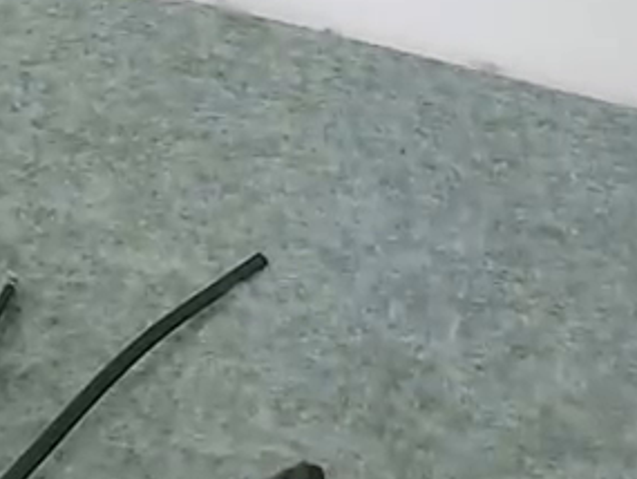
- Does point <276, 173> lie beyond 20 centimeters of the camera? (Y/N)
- Y
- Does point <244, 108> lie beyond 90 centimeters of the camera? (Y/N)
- N
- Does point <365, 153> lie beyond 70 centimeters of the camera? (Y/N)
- N
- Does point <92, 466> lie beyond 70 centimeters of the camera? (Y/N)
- N
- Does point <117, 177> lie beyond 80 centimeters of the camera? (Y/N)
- N
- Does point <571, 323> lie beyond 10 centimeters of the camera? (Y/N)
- Y
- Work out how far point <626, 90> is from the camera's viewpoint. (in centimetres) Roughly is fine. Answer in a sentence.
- The estimated depth of point <626, 90> from the camera is 46 centimeters.
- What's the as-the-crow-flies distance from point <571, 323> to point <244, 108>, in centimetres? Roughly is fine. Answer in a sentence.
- As the crow flies, point <571, 323> to point <244, 108> is 17 centimeters.
